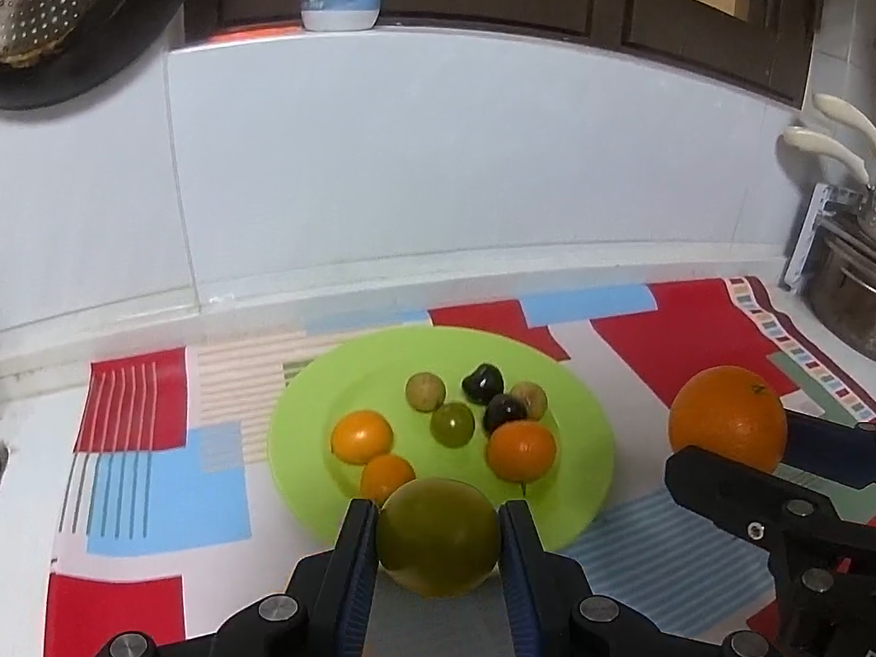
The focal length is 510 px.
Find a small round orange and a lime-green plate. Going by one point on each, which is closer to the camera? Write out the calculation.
Small round orange: at (363, 434), depth ≈ 29.7 cm
Lime-green plate: at (363, 374), depth ≈ 36.7 cm
Compare the depths: 29.7 < 36.7
Closer: small round orange
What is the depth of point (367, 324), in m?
0.41
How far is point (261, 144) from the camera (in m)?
0.32
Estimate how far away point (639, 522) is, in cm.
28.9
